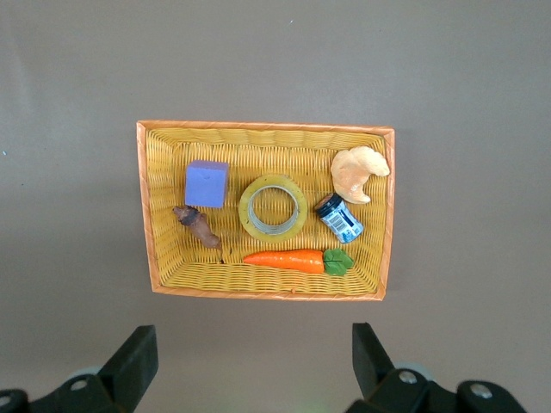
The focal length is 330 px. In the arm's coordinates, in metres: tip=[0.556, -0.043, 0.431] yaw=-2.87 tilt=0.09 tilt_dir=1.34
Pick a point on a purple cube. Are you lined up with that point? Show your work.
Purple cube: pixel (205, 175)
Where the gripper would land: (279, 194)
Error right in the picture ≈ -0.113 m
Error up in the picture ≈ 0.040 m
Picture right, in the arm's axes = (cos(yaw), sin(yaw)) = (cos(-2.87), sin(-2.87)) = (-0.963, -0.268)
Picture up, in the arm's axes = (-sin(yaw), cos(yaw)) = (0.268, -0.963)
Move = error right × picture right + error up × picture up = -0.113 × (-0.963, -0.268) + 0.040 × (0.268, -0.963) = (0.120, -0.008) m
Goal = tip + move = (0.556, -0.043) + (0.120, -0.008) = (0.676, -0.051) m
Length of the move = √(0.120² + (-0.008)²) = 0.120 m
Lined up (within 0.02 m)? 0.120 ≥ 0.02, so no
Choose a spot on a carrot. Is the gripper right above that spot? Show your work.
Carrot: pixel (303, 260)
Where the gripper would land: (279, 194)
Error right in the picture ≈ 0.040 m
Error up in the picture ≈ -0.112 m
Picture right, in the arm's axes = (cos(yaw), sin(yaw)) = (cos(-2.87), sin(-2.87)) = (-0.963, -0.268)
Picture up, in the arm's axes = (-sin(yaw), cos(yaw)) = (0.268, -0.963)
Move = error right × picture right + error up × picture up = 0.040 × (-0.963, -0.268) + (-0.112) × (0.268, -0.963) = (-0.069, 0.097) m
Goal = tip + move = (0.556, -0.043) + (-0.069, 0.097) = (0.487, 0.054) m
Length of the move = √((-0.069)² + 0.097²) = 0.119 m
Lined up (within 0.02 m)? 0.119 ≥ 0.02, so no
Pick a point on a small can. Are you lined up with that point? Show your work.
Small can: pixel (331, 210)
Where the gripper would land: (279, 194)
Error right in the picture ≈ 0.087 m
Error up in the picture ≈ -0.021 m
Picture right, in the arm's axes = (cos(yaw), sin(yaw)) = (cos(-2.87), sin(-2.87)) = (-0.963, -0.268)
Picture up, in the arm's axes = (-sin(yaw), cos(yaw)) = (0.268, -0.963)
Move = error right × picture right + error up × picture up = 0.087 × (-0.963, -0.268) + (-0.021) × (0.268, -0.963) = (-0.089, -0.003) m
Goal = tip + move = (0.556, -0.043) + (-0.089, -0.003) = (0.467, -0.046) m
Length of the move = √((-0.089)² + (-0.003)²) = 0.089 m
Lined up (within 0.02 m)? 0.089 ≥ 0.02, so no
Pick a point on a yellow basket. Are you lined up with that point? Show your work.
Yellow basket: pixel (297, 151)
Where the gripper would land: (279, 194)
Error right in the picture ≈ 0.031 m
Error up in the picture ≈ 0.074 m
Picture right, in the arm's axes = (cos(yaw), sin(yaw)) = (cos(-2.87), sin(-2.87)) = (-0.963, -0.268)
Picture up, in the arm's axes = (-sin(yaw), cos(yaw)) = (0.268, -0.963)
Move = error right × picture right + error up × picture up = 0.031 × (-0.963, -0.268) + 0.074 × (0.268, -0.963) = (-0.010, -0.080) m
Goal = tip + move = (0.556, -0.043) + (-0.010, -0.080) = (0.546, -0.123) m
Length of the move = √((-0.010)² + (-0.080)²) = 0.081 m
Lined up (within 0.02 m)? 0.081 ≥ 0.02, so no
